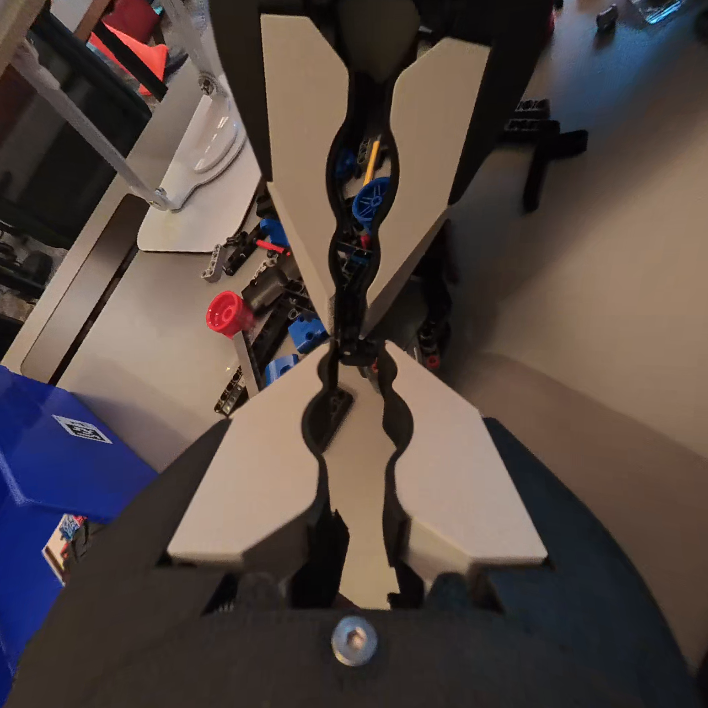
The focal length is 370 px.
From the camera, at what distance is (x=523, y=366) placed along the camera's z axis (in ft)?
0.552

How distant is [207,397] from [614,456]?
244 mm

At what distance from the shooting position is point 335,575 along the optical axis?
17.0 centimetres

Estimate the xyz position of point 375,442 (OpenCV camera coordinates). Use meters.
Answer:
(0.012, 0.048, 0.190)

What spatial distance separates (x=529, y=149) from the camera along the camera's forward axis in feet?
0.692

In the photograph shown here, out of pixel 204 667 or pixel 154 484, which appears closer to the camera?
pixel 204 667

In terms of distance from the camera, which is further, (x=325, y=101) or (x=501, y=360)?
(x=501, y=360)

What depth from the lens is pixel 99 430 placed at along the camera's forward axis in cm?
29.5

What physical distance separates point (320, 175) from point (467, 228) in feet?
0.374

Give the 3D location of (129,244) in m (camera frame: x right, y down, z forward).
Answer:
(-0.249, -0.118, 0.424)

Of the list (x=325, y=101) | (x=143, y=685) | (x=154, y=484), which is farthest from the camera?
(x=325, y=101)

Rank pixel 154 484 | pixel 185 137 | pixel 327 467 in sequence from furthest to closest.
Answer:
pixel 185 137 > pixel 327 467 > pixel 154 484

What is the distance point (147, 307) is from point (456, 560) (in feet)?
1.221

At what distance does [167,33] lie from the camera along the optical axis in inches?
124.25

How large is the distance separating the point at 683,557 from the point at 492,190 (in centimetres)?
18.8

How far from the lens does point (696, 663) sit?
0.350 ft

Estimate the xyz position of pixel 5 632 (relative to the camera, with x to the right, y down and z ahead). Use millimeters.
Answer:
(-279, 225, 280)

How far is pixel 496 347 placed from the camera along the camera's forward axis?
0.178 m

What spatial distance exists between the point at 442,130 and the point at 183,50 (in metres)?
3.596

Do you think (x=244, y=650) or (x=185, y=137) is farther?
(x=185, y=137)

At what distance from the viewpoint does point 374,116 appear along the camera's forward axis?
267 millimetres

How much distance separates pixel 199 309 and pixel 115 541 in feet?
0.896

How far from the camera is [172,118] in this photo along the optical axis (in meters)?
0.487
